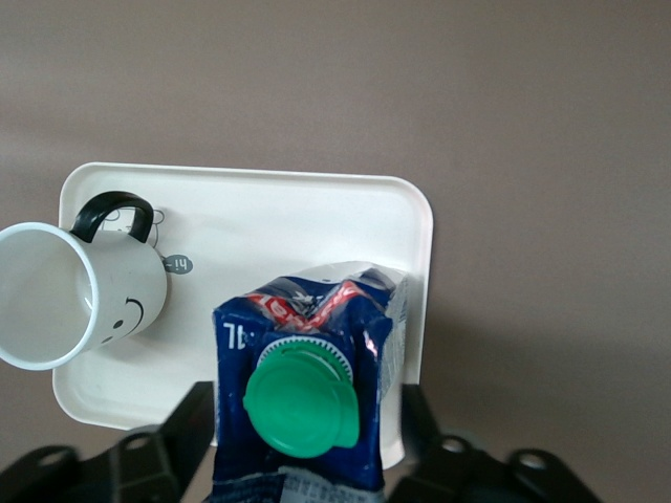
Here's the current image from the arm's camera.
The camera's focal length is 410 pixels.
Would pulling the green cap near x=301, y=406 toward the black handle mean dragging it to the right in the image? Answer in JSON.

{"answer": "no"}

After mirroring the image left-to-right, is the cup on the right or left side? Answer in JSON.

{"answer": "right"}

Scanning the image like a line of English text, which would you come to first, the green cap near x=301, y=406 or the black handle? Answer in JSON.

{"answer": "the black handle"}

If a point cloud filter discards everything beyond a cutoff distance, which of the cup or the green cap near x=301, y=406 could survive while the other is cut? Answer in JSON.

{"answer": "the green cap"}

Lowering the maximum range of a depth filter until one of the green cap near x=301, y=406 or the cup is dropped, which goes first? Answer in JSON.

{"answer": "the cup"}

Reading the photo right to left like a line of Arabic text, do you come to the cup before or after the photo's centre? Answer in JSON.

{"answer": "after"}

